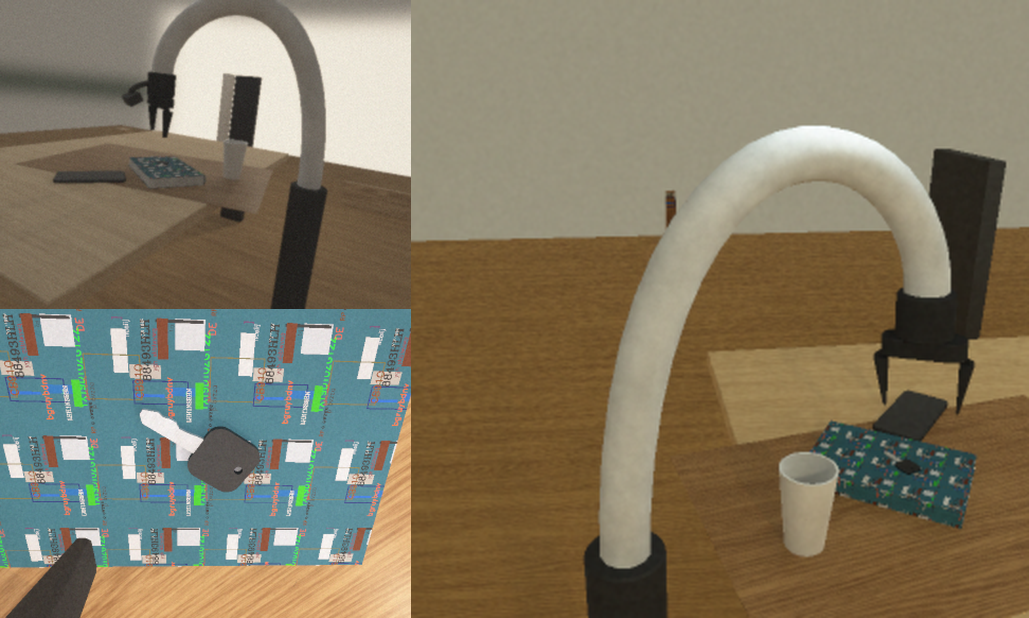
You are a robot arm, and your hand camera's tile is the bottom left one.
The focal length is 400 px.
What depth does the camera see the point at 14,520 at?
Looks like 0.197 metres.
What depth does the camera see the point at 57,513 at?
Looks like 0.196 metres.
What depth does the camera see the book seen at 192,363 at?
Looks like 0.161 metres.
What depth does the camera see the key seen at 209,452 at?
Looks like 0.178 metres.
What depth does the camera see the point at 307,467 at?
Looks like 0.186 metres.
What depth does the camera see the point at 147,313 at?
Looks like 0.151 metres.
